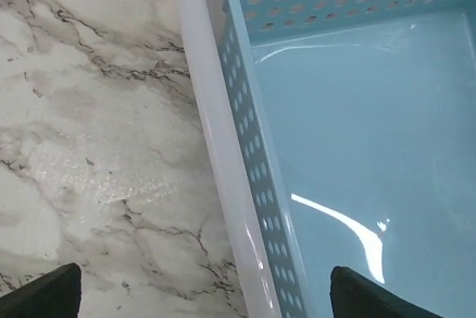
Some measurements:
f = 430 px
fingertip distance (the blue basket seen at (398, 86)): 24 cm
